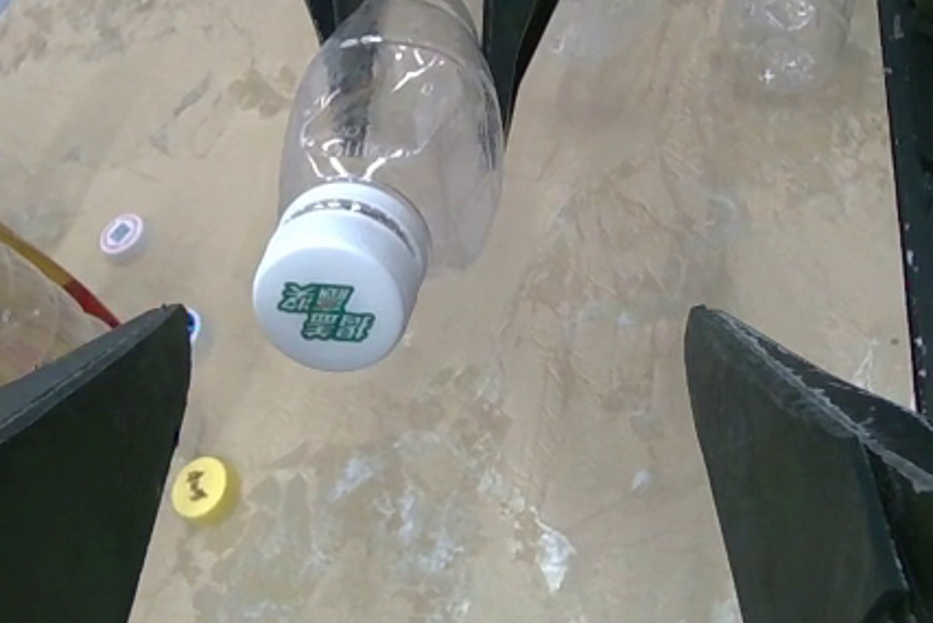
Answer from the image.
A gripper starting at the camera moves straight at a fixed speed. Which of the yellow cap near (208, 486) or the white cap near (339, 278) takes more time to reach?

the yellow cap

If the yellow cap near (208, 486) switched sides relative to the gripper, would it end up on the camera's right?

yes

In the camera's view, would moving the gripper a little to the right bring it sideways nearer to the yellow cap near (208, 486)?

no

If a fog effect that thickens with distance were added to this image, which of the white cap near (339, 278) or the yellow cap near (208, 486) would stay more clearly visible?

the white cap

